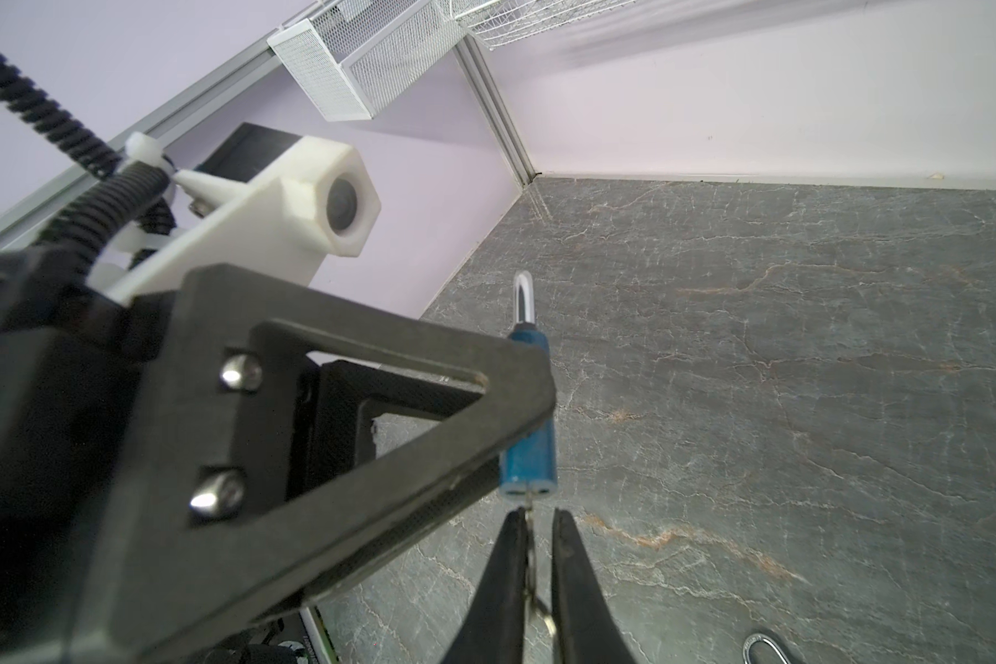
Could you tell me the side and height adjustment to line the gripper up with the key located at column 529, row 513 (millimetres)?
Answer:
left by 1mm, up by 8mm
